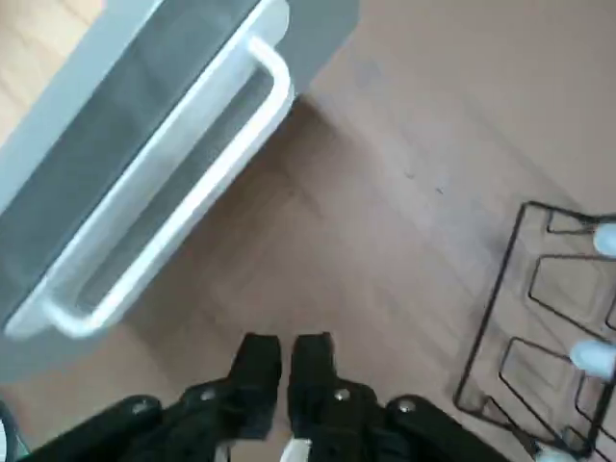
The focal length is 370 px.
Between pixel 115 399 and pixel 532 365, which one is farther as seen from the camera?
pixel 115 399

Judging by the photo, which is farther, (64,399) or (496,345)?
(64,399)

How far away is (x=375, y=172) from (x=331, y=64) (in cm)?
13.3

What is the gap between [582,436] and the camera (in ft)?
1.189

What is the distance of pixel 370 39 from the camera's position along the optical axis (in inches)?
16.11

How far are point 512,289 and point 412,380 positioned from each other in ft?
0.466

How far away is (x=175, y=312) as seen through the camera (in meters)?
0.447

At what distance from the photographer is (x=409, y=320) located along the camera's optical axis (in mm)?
400

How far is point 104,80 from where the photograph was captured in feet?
0.424

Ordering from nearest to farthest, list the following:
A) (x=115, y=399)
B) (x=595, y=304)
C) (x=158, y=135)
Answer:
1. (x=158, y=135)
2. (x=595, y=304)
3. (x=115, y=399)

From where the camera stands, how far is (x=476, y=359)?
1.270ft

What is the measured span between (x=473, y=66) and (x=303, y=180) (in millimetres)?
216

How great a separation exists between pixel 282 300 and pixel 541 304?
27.1 centimetres

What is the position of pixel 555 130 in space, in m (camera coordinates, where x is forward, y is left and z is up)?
(0.376, -0.250, 0.107)

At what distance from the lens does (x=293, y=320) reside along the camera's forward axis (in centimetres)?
42.2

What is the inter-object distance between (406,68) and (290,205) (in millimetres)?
196

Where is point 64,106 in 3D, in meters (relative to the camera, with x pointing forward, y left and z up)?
(0.127, 0.085, 0.044)

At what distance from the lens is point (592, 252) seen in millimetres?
369

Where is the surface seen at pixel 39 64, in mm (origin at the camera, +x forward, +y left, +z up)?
(275, 202, 127)

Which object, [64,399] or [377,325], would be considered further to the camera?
[64,399]

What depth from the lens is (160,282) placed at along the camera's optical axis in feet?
1.480

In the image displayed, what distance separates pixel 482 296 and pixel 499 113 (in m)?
0.193

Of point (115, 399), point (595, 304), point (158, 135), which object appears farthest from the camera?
point (115, 399)
